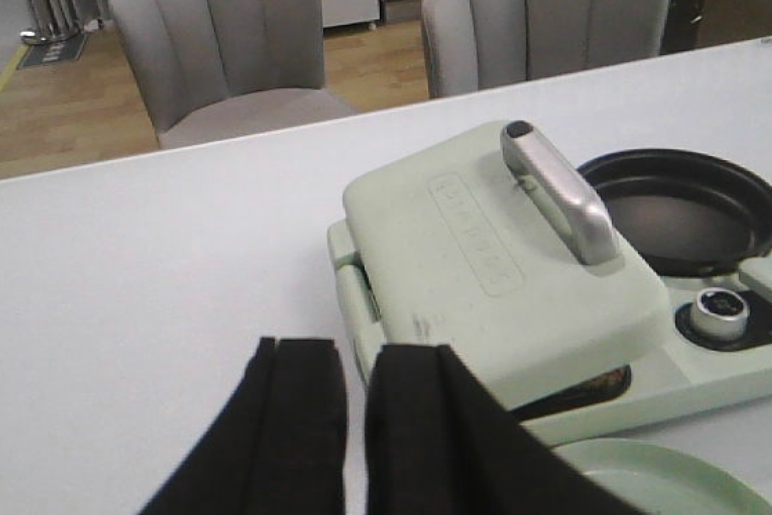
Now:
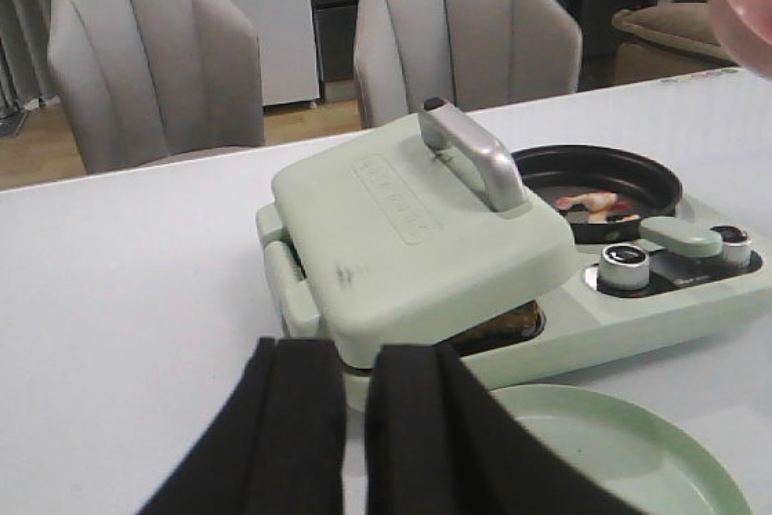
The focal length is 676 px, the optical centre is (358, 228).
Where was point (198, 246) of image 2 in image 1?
[267, 242]
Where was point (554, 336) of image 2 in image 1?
[642, 395]
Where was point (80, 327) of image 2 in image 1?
[158, 334]
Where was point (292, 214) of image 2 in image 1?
[364, 238]
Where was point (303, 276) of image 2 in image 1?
[377, 316]
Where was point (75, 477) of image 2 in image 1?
hidden
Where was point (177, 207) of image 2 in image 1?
[245, 193]
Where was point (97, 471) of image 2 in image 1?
hidden
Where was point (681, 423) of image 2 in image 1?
[768, 485]
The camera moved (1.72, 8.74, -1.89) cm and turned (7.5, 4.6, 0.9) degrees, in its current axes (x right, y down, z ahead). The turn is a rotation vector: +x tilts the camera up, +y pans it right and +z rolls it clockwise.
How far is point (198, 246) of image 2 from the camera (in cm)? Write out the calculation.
Match in image 1: (267, 242)
Lens distortion: small
Corrected for the turn = (267, 242) rotated by (-7.5, -4.6, -0.9) degrees = (210, 334)
Parallax in y = 334 - 246 = 88 px
Pixels from centre = 334 - 228 = 106 px
Depth = (focal length * move down - pixels from centre * move ahead) / parallax = (676 * 8.74 - 106 * (-1.89)) / 88 = (5908.24 - (-200.34)) / 88 = 6108.58 / 88 = 69.4 cm
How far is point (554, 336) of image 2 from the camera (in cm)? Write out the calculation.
Match in image 1: (642, 395)
Lens distortion: small
Corrected for the turn = (642, 395) rotated by (-7.5, -4.6, -0.9) degrees = (593, 482)
Parallax in y = 482 - 336 = 146 px
Pixels from centre = 482 - 228 = 254 px
Depth = (focal length * move down - pixels from centre * move ahead) / parallax = (676 * 8.74 - 254 * (-1.89)) / 146 = (5908.24 - (-480.06)) / 146 = 6388.3 / 146 = 43.8 cm
